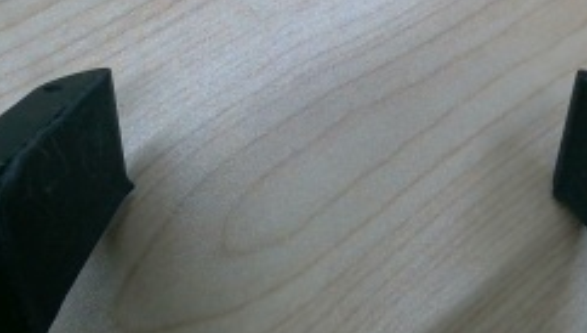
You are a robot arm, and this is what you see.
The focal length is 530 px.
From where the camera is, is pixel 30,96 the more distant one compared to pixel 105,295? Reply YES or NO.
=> NO
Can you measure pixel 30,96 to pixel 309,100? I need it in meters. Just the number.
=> 0.052
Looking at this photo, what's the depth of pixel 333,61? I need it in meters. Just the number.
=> 0.109
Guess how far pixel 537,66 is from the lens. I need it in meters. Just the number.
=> 0.108
